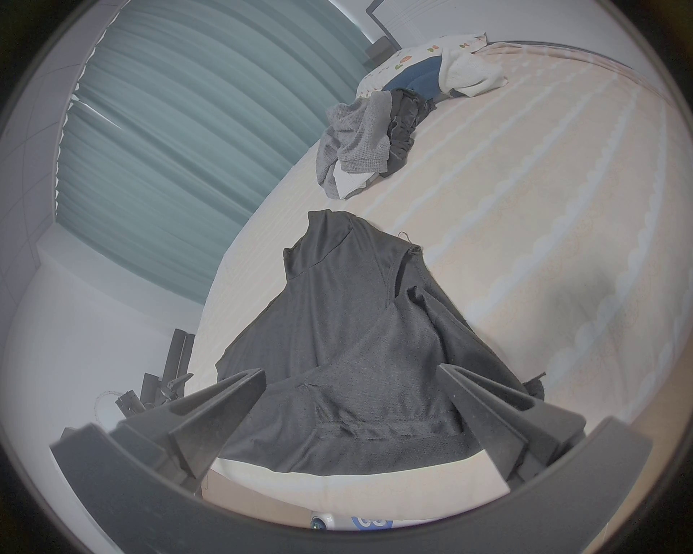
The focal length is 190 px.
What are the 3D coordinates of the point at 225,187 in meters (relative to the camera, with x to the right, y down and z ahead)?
(-1.021, -0.756, 1.313)

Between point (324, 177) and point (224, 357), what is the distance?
1.798 feet

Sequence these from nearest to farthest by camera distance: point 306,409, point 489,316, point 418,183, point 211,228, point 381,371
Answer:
point 489,316 < point 381,371 < point 306,409 < point 418,183 < point 211,228

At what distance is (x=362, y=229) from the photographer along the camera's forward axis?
26.9 cm

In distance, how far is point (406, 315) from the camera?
0.553 feet

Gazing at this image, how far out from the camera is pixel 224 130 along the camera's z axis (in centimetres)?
100.5

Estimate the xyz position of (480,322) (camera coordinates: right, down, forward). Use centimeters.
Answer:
(11.0, 3.7, 13.1)

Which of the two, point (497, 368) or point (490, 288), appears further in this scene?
point (490, 288)

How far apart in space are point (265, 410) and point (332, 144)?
51.7 cm

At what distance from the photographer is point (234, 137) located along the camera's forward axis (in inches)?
42.04

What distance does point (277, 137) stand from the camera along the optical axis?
3.799ft

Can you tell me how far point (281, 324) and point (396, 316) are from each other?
21.6 cm

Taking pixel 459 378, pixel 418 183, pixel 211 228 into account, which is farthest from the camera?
pixel 211 228

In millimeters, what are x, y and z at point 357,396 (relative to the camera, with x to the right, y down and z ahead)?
(11, 119, 166)

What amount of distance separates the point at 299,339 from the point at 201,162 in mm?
1706

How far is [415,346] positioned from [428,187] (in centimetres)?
21.0

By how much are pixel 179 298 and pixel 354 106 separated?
9.453ft

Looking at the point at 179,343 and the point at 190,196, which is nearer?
the point at 190,196

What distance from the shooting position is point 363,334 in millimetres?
200

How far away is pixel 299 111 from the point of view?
1.057 m

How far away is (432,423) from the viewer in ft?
0.367

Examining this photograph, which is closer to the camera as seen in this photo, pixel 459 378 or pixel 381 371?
pixel 459 378

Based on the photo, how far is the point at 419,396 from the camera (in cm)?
12.9
